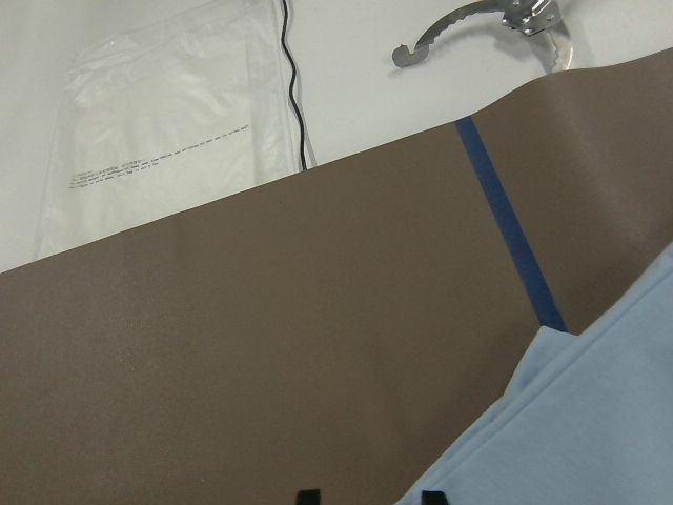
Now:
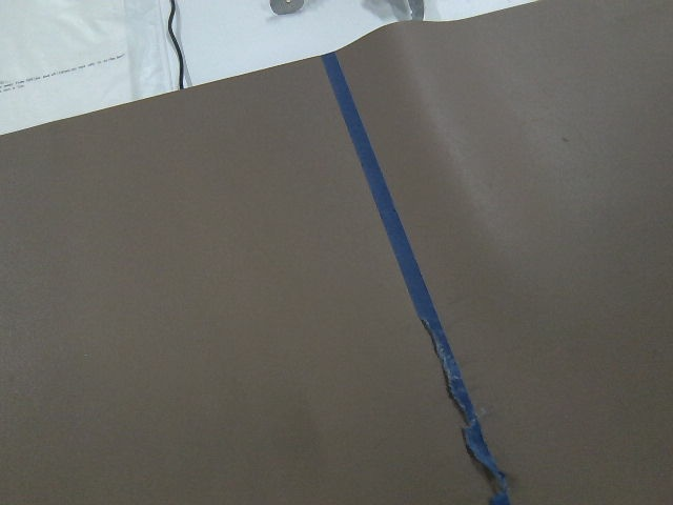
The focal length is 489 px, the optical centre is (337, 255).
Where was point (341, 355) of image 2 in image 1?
out of view
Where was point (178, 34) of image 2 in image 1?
[299, 99]
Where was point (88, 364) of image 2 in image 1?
[207, 489]
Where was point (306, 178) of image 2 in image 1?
[443, 271]
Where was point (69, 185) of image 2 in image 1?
[192, 281]
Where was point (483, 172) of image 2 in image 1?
out of view
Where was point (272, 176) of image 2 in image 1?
[403, 269]
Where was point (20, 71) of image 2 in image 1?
[155, 148]
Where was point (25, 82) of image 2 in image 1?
[159, 159]
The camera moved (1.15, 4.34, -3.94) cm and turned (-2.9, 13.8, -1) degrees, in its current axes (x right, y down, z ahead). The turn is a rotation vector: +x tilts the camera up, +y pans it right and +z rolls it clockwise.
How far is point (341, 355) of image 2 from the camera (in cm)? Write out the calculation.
Same point in image 1: out of view, so can't triangulate
Depth by eye ≈ 25.9 cm
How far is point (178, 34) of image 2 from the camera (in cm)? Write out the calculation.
Same point in image 1: (299, 99)
Lens distortion: small
With the camera's turn undone = (299, 99) rotated by (2.9, -13.8, 1) degrees = (177, 61)
Disparity in y = 61 - 34 = 27 px
Pixels from centre = 61 - 255 = -194 px
Depth = (focal length × move down - pixels from centre × move ahead) / disparity = (489 × 4.34 - (-194) × (-3.94)) / 27 = (2122.26 - 764.36) / 27 = 1357.9 / 27 = 50.3 cm
